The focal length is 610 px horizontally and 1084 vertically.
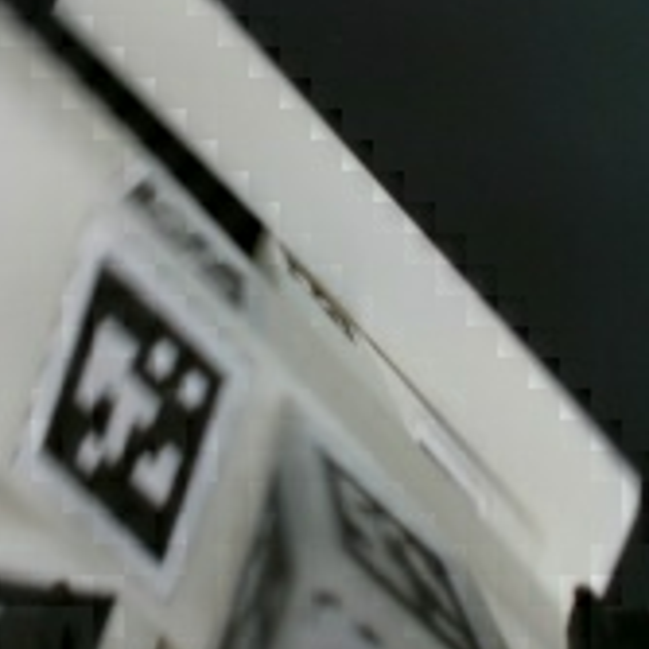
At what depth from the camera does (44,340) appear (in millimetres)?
87

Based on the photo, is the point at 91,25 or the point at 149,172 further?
the point at 91,25

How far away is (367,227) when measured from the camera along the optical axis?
0.531 feet

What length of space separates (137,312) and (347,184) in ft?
0.266

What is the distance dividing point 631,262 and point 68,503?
0.174 metres

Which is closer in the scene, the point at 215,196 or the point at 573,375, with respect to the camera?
the point at 215,196

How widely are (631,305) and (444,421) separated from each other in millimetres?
72

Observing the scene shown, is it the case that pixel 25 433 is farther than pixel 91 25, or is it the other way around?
pixel 91 25

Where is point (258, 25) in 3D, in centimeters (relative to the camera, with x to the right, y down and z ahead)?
(-1.9, -4.8, 17.5)

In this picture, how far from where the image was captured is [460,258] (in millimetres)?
192

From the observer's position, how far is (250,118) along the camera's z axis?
0.156 meters

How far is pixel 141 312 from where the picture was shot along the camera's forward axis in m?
0.089

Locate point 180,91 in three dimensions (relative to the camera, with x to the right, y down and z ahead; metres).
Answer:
(-0.037, -0.033, 0.154)

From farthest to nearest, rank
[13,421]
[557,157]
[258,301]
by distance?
[557,157] → [258,301] → [13,421]

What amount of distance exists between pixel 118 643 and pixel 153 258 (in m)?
0.039

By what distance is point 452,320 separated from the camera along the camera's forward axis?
16.8 cm

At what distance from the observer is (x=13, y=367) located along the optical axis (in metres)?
0.087

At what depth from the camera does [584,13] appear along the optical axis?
7.32 inches

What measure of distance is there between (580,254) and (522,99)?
0.034 metres

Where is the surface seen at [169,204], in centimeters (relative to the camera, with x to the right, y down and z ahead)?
(-2.8, -1.2, 10.7)

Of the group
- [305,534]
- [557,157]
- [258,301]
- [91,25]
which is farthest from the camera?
[557,157]

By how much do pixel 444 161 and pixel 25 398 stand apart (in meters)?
0.132

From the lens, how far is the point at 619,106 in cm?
19.1
